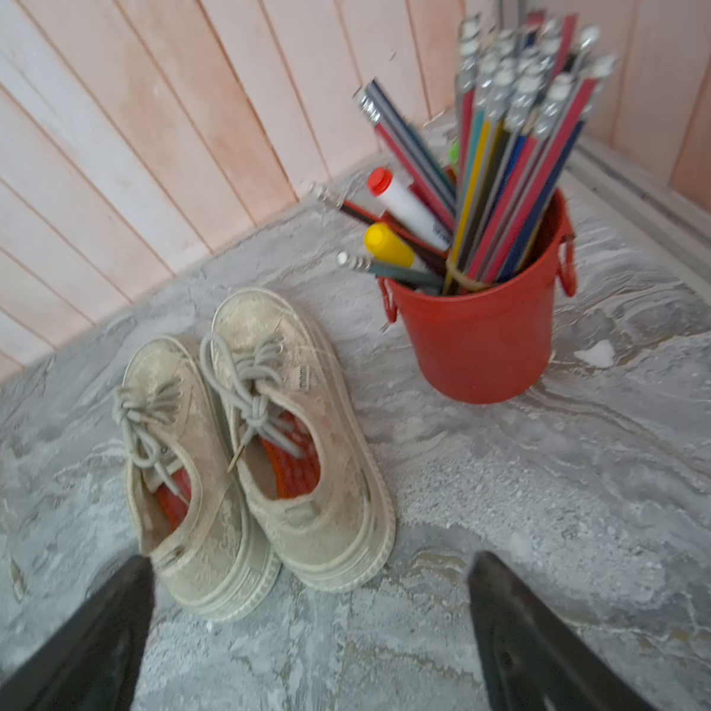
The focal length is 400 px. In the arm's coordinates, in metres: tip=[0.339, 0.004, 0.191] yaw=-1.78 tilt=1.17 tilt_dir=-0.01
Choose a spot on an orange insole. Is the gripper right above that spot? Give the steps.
Orange insole: pixel (290, 471)
Spot straight below the gripper: (452, 639)
Error right in the picture ~ -0.073 m
Error up in the picture ~ 0.081 m
Picture right, in the arm's axes = (cos(yaw), sin(yaw)) = (cos(-1.78), sin(-1.78)) = (-0.208, -0.978)
Picture up, in the arm's axes = (-sin(yaw), cos(yaw)) = (0.978, -0.208)
Move = error right * picture right + error up * picture up = -0.073 * (-0.208, -0.978) + 0.081 * (0.978, -0.208) = (0.094, 0.055) m
Goal = tip + move = (0.339, 0.004) + (0.094, 0.055) = (0.433, 0.059) m
Length of the move = sqrt(0.094**2 + 0.055**2) = 0.109 m
Lined up (within 0.02 m)? 0.109 >= 0.02, so no
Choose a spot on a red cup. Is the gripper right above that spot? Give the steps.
Red cup: pixel (486, 345)
Spot straight below the gripper: (452, 639)
Error right in the picture ~ 0.056 m
Error up in the picture ~ 0.119 m
Picture right, in the arm's axes = (cos(yaw), sin(yaw)) = (cos(-1.78), sin(-1.78)) = (-0.208, -0.978)
Picture up, in the arm's axes = (-sin(yaw), cos(yaw)) = (0.978, -0.208)
Move = error right * picture right + error up * picture up = 0.056 * (-0.208, -0.978) + 0.119 * (0.978, -0.208) = (0.105, -0.080) m
Goal = tip + move = (0.339, 0.004) + (0.105, -0.080) = (0.444, -0.076) m
Length of the move = sqrt(0.105**2 + (-0.080)**2) = 0.132 m
Lined up (within 0.02 m)? 0.132 >= 0.02, so no
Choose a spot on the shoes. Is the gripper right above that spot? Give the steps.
Shoes: pixel (260, 444)
Spot straight below the gripper: (452, 639)
Error right in the picture ~ -0.090 m
Error up in the picture ~ 0.095 m
Picture right, in the arm's axes = (cos(yaw), sin(yaw)) = (cos(-1.78), sin(-1.78)) = (-0.208, -0.978)
Picture up, in the arm's axes = (-sin(yaw), cos(yaw)) = (0.978, -0.208)
Move = error right * picture right + error up * picture up = -0.090 * (-0.208, -0.978) + 0.095 * (0.978, -0.208) = (0.112, 0.068) m
Goal = tip + move = (0.339, 0.004) + (0.112, 0.068) = (0.451, 0.072) m
Length of the move = sqrt(0.112**2 + 0.068**2) = 0.131 m
Lined up (within 0.02 m)? 0.131 >= 0.02, so no
